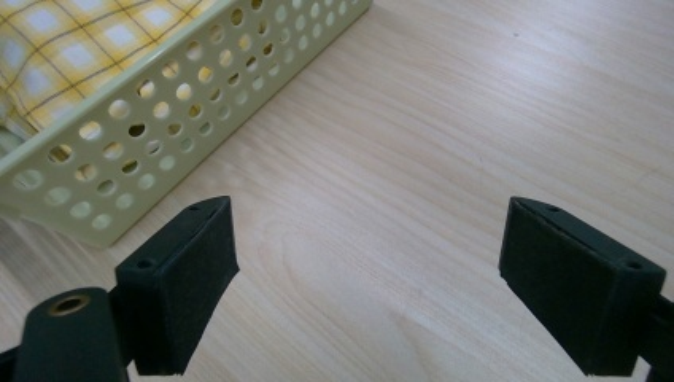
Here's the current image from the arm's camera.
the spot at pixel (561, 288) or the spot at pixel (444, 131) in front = the spot at pixel (561, 288)
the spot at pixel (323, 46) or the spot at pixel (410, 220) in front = the spot at pixel (410, 220)
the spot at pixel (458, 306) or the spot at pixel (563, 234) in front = the spot at pixel (563, 234)
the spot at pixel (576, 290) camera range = 2.9 inches
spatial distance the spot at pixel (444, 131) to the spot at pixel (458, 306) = 4.3 inches
